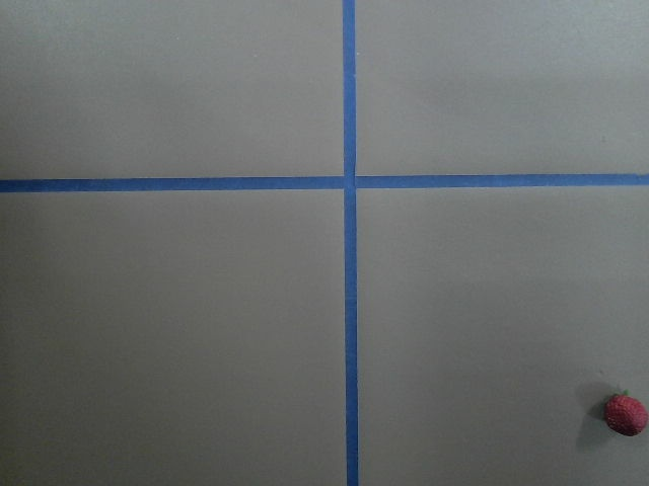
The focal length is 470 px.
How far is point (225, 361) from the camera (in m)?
0.378
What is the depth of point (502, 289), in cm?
38.0
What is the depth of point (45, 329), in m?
0.373
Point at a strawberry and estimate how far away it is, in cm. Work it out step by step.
Position in the image: (627, 414)
Edge pixels: (613, 430), (636, 399)
Apparent span = sqrt((636 - 613)^2 + (430 - 399)^2) = 39 px
Actual span ≈ 3.0 cm
Distance = focal length * actual span / apparent span = 470 * 3.0 / 39 = 36.2 cm
